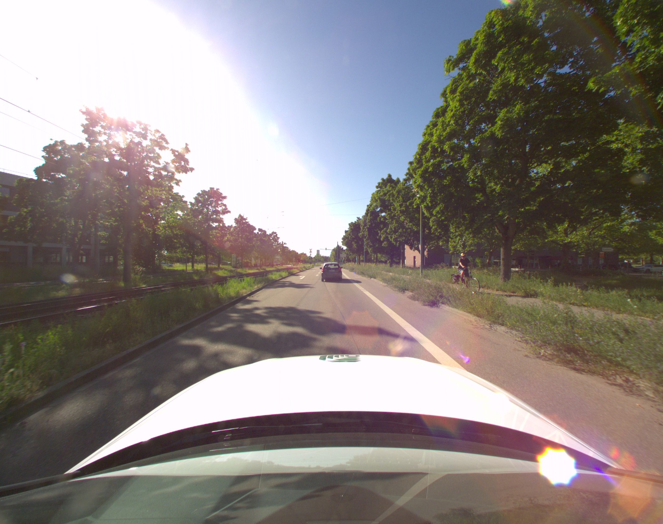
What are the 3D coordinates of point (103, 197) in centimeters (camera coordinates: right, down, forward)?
(-1457, -387, 1556)

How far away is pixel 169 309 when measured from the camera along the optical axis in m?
6.67

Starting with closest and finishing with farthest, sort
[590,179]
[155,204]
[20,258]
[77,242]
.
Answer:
[590,179]
[155,204]
[77,242]
[20,258]

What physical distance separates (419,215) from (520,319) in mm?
19821

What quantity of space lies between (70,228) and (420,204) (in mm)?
33528

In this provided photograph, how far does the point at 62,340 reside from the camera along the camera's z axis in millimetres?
3893

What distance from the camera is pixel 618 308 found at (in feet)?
21.8

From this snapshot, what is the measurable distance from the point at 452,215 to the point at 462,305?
328 inches

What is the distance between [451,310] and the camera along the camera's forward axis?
291 inches

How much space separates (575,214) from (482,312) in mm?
11028

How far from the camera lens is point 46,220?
23.9 metres

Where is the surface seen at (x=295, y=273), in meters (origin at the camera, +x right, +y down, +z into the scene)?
(-5.26, 1.72, 32.34)

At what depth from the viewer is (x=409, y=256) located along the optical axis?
68236mm

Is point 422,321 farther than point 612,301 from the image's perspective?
No

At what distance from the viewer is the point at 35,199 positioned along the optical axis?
75.0ft

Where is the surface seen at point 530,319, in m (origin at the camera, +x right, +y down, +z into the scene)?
(3.52, 1.06, 4.49)

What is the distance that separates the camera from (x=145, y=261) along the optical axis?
4678cm

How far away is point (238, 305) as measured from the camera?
9.11 metres

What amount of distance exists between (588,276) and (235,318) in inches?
1053

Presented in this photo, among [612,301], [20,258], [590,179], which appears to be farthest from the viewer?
[20,258]

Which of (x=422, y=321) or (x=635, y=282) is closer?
(x=422, y=321)

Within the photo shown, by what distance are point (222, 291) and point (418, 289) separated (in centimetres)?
793

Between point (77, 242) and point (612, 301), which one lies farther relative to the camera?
point (77, 242)
